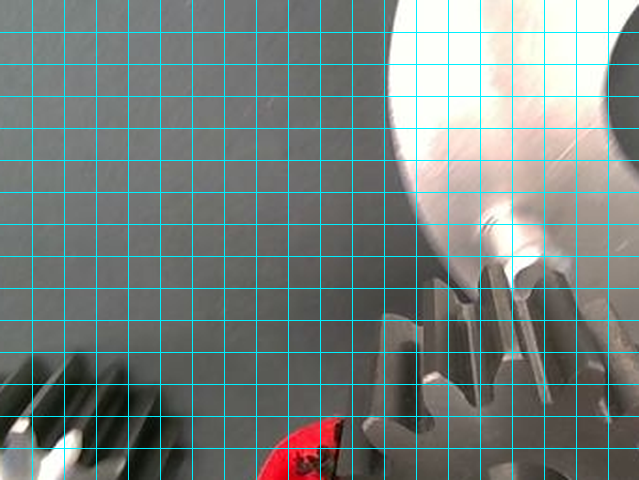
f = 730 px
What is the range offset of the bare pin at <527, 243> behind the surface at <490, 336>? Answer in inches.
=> 2.6
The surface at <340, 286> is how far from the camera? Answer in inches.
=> 6.8
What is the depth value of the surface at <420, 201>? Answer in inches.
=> 6.2
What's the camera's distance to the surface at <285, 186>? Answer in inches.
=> 6.5
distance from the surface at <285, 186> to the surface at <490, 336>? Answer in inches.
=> 3.6
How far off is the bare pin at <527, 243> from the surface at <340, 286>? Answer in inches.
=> 1.8
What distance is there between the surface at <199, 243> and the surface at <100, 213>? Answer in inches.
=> 0.9
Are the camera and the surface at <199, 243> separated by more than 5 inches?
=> yes
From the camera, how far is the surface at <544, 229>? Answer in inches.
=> 6.1
